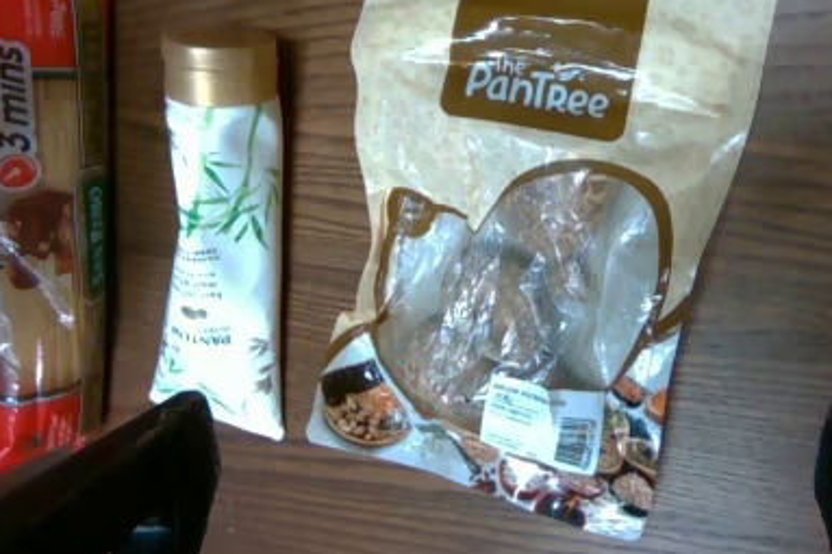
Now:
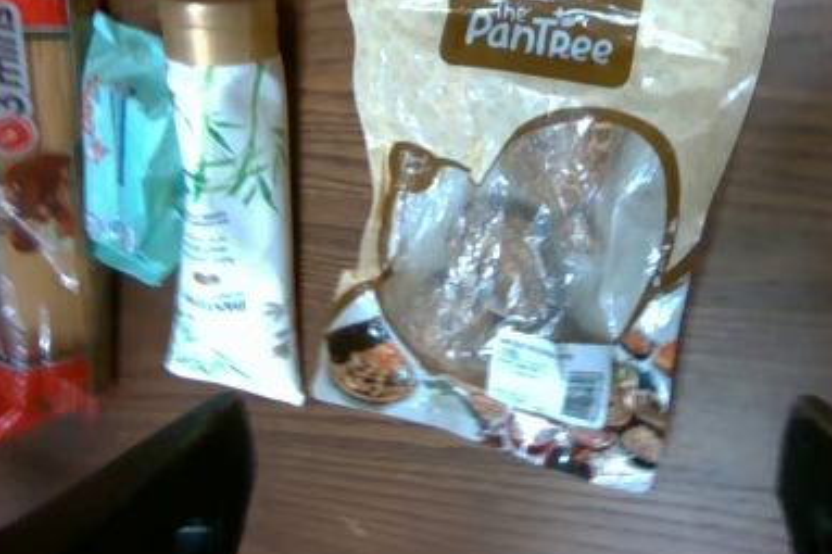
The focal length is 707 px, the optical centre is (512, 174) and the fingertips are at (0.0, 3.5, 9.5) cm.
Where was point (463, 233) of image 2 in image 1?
[459, 279]
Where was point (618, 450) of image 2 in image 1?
[609, 497]
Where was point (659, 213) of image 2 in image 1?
[652, 264]
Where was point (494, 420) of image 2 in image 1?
[486, 465]
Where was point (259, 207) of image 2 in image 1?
[250, 244]
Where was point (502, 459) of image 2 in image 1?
[495, 504]
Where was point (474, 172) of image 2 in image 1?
[471, 219]
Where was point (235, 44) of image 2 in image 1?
[236, 86]
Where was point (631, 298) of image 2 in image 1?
[623, 346]
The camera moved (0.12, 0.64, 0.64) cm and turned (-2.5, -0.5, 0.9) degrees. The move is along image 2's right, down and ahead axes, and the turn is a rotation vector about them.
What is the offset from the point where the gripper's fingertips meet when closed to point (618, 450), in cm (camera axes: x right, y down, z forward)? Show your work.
Same point in image 1: (609, 497)
Lens distortion: small
Without the rotation = (609, 497) rotated by (2.5, 0.5, -0.9) degrees = (618, 459)
Parallax in y = 459 - 450 = 9 px, too small to triangulate
Depth by eye: about 29.5 cm
Right of the camera = (x - centre x) * depth / focal length = (618 - 512) * 29.5 / 707 = 4.4 cm
Down from the camera = (y - centre y) * depth / focal length = (450 - 174) * 29.5 / 707 = 11.5 cm
From the fingertips = (right, down, depth) - fingertips = (4.4, 11.5, 29.5) - (0.0, 3.5, 9.5) = (4.4, 8.0, 20.0) cm
Between the fingers? no
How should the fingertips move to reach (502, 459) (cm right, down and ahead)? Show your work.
Same point in image 1: (495, 504)
Lens distortion: small
Without the rotation = (495, 504) rotated by (2.5, 0.5, -0.9) degrees = (506, 467)
Parallax in y = 467 - 459 = 8 px, too small to triangulate
Depth by eye: about 33.8 cm
Right of the camera = (x - centre x) * depth / focal length = (502 - 512) * 33.8 / 707 = -0.5 cm
Down from the camera = (y - centre y) * depth / focal length = (459 - 174) * 33.8 / 707 = 13.6 cm
From the fingertips = (right, down, depth) - fingertips = (-0.5, 13.6, 33.8) - (0.0, 3.5, 9.5) = (-0.5, 10.1, 24.3) cm
Between the fingers? no
